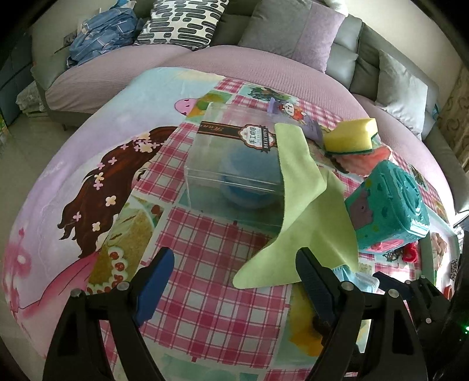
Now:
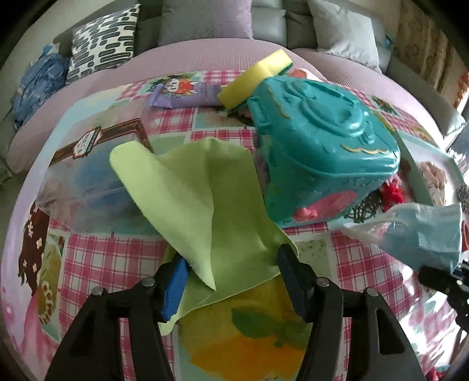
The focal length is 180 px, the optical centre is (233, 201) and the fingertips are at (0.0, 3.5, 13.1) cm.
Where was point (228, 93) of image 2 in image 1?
[335, 140]
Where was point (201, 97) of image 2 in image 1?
[309, 130]
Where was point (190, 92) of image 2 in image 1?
[302, 122]
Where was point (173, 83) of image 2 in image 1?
[289, 106]
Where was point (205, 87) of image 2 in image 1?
[311, 122]
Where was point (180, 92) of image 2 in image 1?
[295, 118]
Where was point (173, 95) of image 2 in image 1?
[290, 118]
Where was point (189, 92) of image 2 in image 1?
[301, 121]
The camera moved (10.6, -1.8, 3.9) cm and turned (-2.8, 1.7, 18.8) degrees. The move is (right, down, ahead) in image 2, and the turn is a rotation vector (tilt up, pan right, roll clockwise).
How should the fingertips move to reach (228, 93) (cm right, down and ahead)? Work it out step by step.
Match in image 1: (335, 140)
Lens distortion: too large to triangulate
Depth ≈ 17.5 cm
Right of the camera ≈ -0.6 cm
Down from the camera ≈ -12.1 cm
From the fingertips = (right, down, depth) - fingertips = (-0.6, -12.1, 17.5) - (0.0, 3.5, 13.1) = (-0.6, -15.6, 4.4) cm
Between the fingers? no
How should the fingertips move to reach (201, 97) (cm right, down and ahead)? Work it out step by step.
Match in image 1: (309, 130)
Lens distortion: too large to triangulate
Depth ≈ 19.9 cm
Right of the camera ≈ -4.1 cm
Down from the camera ≈ -13.2 cm
From the fingertips = (right, down, depth) - fingertips = (-4.1, -13.2, 19.9) - (0.0, 3.5, 13.1) = (-4.1, -16.7, 6.8) cm
Between the fingers? no
